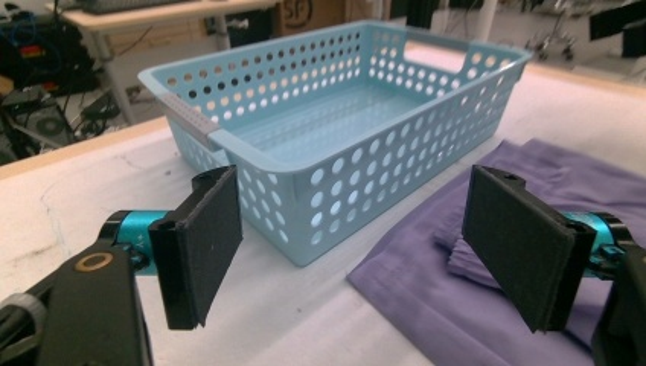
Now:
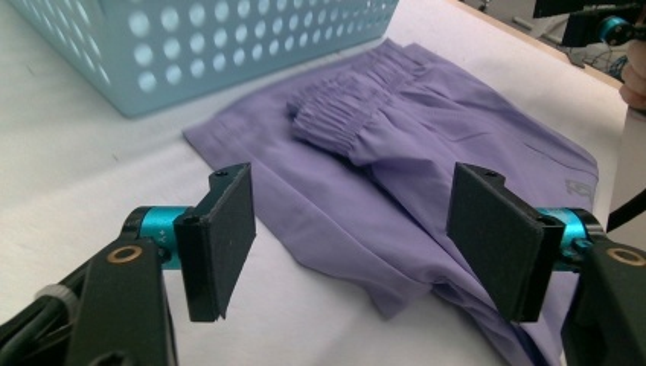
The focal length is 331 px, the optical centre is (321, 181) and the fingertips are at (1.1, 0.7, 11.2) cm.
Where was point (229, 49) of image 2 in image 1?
[374, 193]
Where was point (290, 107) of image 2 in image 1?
[438, 239]
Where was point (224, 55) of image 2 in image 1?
[371, 199]
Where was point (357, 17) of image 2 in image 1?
[472, 129]
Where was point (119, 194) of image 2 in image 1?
[311, 350]
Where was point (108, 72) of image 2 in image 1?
[288, 234]
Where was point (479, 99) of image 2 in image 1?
[635, 198]
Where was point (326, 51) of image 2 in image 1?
[447, 164]
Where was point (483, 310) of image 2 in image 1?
out of view
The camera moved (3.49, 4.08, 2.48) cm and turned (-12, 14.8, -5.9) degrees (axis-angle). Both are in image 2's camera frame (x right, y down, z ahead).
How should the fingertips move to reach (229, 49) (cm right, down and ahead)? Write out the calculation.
In image 1: (374, 193)
Lens distortion: small
With the camera's turn undone = (374, 193) rotated by (12, -14.8, 5.9) degrees = (290, 124)
Disparity in y = 124 − 49 = 75 px
Pixels from centre = 124 − 181 = -57 px
Depth = (focal length × move down − pixels from centre × move ahead) / disparity = (331 × 4.08 − (-57) × 2.48) / 75 = (1350.48 − (-141.36)) / 75 = 1491.84 / 75 = 19.9 cm
Right of the camera = (x − centre x) × depth / focal length = (229 − 321) × 19.9 / 331 = -5.5 cm
Down from the camera = (y − centre y) × depth / focal length = (49 − 181) × 19.9 / 331 = -7.9 cm
From the fingertips = (right, down, depth) − fingertips = (-5.5, -7.9, 19.9) − (1.1, 0.7, 11.2) = (-6.6, -8.6, 8.7) cm
Between the fingers? no
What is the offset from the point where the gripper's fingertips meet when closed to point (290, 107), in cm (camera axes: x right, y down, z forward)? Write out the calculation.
In image 1: (438, 239)
Lens distortion: small
With the camera's turn undone = (438, 239) rotated by (12, -14.8, 5.9) degrees = (344, 174)
Disparity in y = 174 − 107 = 67 px
Pixels from centre = 174 − 181 = -7 px
Depth = (focal length × move down − pixels from centre × move ahead) / disparity = (331 × 4.08 − (-7) × 2.48) / 67 = (1350.48 − (-17.36)) / 67 = 1367.84 / 67 = 20.4 cm
Right of the camera = (x − centre x) × depth / focal length = (290 − 321) × 20.4 / 331 = -1.9 cm
Down from the camera = (y − centre y) × depth / focal length = (107 − 181) × 20.4 / 331 = -4.6 cm
From the fingertips = (right, down, depth) − fingertips = (-1.9, -4.6, 20.4) − (1.1, 0.7, 11.2) = (-3.0, -5.3, 9.2) cm
Between the fingers? no
